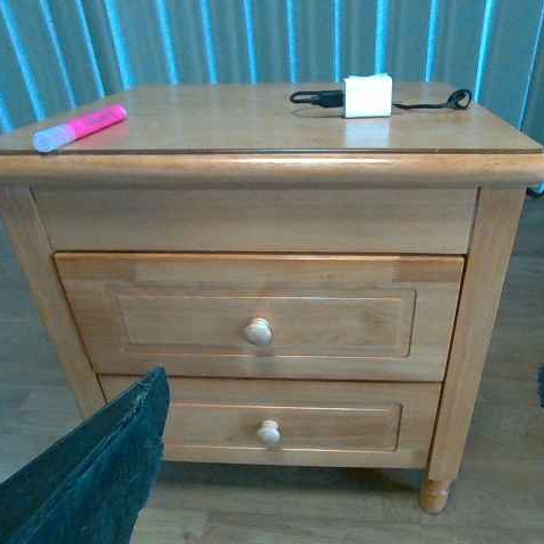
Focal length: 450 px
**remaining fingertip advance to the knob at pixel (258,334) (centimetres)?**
26.3 centimetres.

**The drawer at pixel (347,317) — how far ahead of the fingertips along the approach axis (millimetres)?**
275 millimetres.

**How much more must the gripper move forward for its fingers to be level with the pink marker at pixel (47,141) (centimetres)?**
29.6 centimetres.

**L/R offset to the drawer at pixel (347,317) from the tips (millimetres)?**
Right by 25 millimetres.

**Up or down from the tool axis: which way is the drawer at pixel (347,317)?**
Down.

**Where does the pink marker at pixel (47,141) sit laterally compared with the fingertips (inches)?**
Left by 8.9 inches.

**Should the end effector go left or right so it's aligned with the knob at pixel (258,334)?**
Left.

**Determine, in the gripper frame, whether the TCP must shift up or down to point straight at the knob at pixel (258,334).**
Down.

